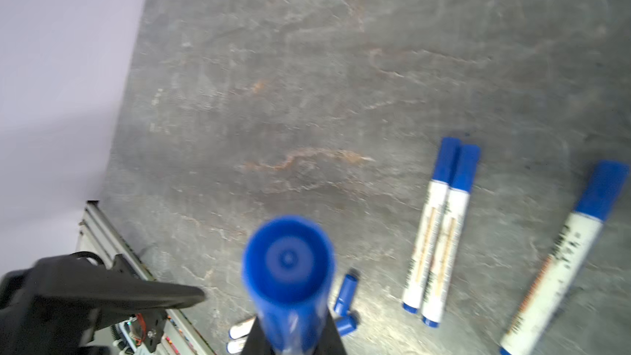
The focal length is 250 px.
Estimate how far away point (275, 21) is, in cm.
32.8
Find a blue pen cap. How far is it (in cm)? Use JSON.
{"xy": [468, 159], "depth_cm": 19.1}
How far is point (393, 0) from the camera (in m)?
0.244
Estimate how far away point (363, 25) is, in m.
0.260
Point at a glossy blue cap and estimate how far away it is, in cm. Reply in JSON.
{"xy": [347, 289], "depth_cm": 23.5}
